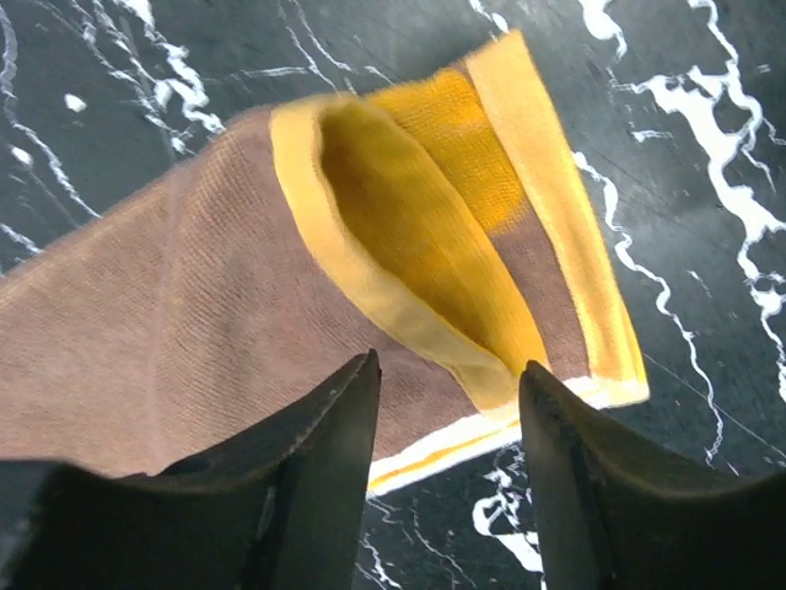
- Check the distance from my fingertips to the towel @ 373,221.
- About 0.047 m straight-line.
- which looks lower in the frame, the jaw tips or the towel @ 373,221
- The jaw tips are lower in the frame.
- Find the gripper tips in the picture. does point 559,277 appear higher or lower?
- Point 559,277 is higher in the picture.
